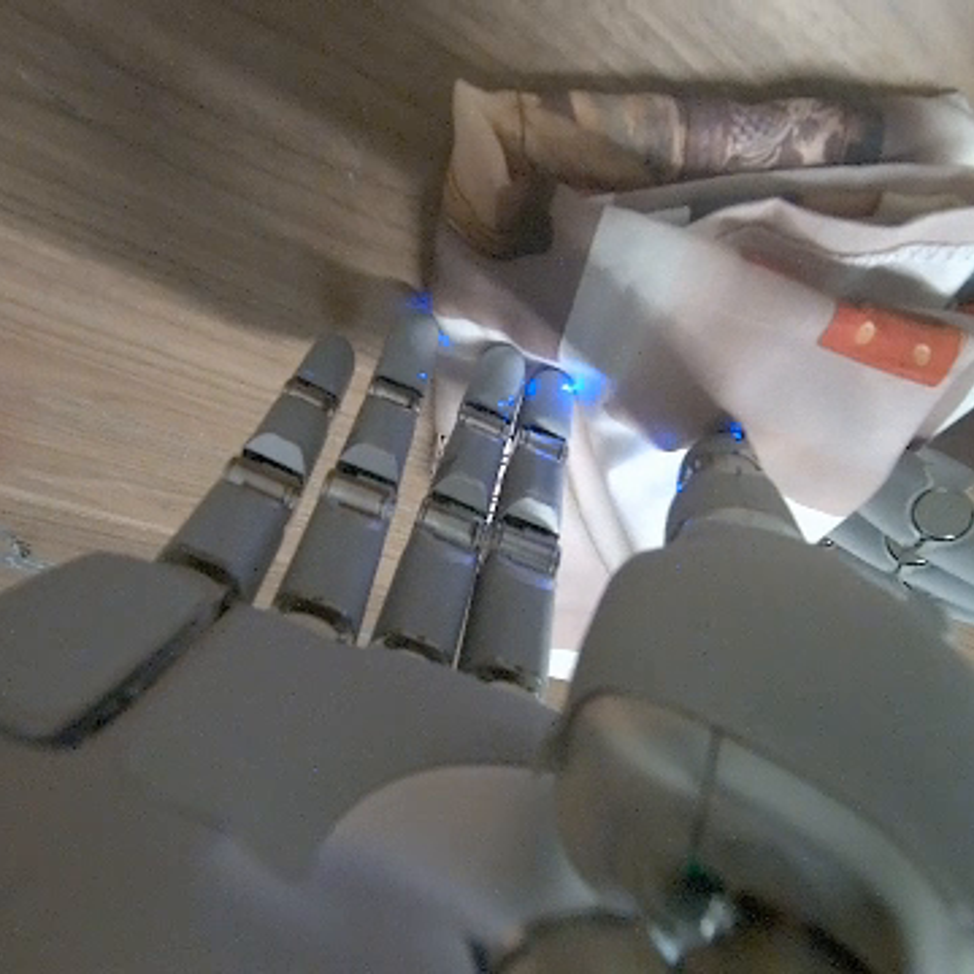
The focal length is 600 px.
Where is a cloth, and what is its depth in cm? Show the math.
Pixel: (715, 247)
Edge pixels: (678, 99), (829, 528)
Apparent size = √((829 - 678)² + (528 - 99)²) = 455 px
Real size ≈ 9.8 cm
Depth = focal length · real size / apparent size = 600 · 9.8 / 455 = 12.9 cm
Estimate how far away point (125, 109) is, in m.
0.130
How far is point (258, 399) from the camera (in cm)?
20.8
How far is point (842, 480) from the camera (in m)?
0.144
